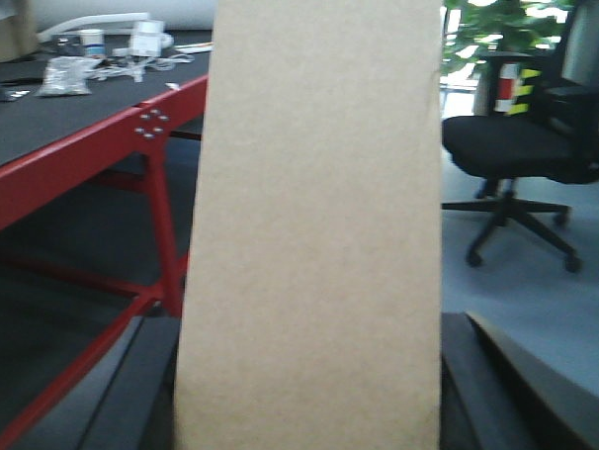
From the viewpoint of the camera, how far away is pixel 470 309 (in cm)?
172.9

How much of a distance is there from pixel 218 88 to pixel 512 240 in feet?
7.245

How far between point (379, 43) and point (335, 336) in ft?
0.191

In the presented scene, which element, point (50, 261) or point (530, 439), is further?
point (50, 261)

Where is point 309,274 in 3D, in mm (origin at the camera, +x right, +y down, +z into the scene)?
(2, 9, 90)

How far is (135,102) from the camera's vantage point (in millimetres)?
1252

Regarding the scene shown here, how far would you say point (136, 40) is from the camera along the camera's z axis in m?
1.571

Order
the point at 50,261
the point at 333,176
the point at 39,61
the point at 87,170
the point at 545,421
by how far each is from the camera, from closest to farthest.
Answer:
the point at 545,421 < the point at 333,176 < the point at 87,170 < the point at 39,61 < the point at 50,261

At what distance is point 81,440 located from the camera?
3.03 inches

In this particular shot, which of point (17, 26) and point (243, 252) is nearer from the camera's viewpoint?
point (243, 252)

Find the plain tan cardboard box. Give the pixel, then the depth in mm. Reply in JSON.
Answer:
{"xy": [317, 240], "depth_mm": 92}

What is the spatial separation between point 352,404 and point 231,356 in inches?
0.89

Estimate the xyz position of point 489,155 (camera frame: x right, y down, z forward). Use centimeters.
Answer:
(67.7, -24.7, 175.3)

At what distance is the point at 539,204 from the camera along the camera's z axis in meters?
2.175

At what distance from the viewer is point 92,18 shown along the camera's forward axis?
1786 millimetres

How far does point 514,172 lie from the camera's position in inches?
68.54

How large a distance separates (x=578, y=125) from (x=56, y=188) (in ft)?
5.318

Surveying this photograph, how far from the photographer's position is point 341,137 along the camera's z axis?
3.73 inches
